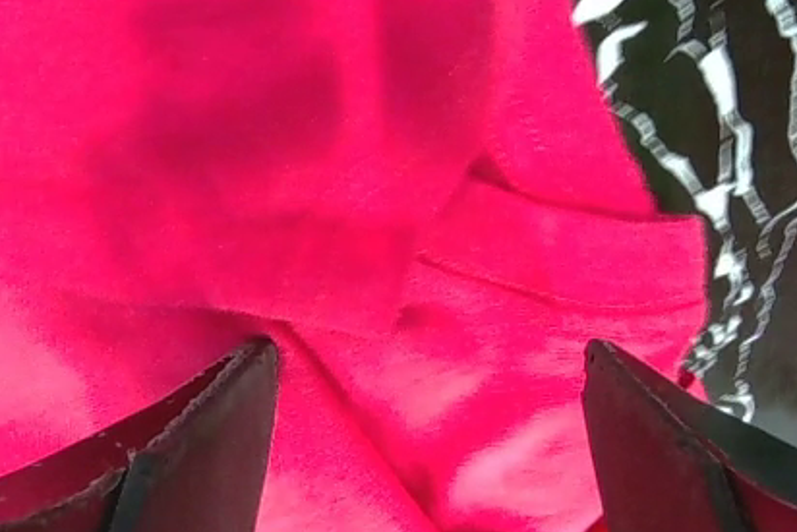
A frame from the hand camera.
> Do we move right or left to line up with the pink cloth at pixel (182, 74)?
Left.
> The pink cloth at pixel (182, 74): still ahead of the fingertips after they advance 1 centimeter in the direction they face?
Yes.
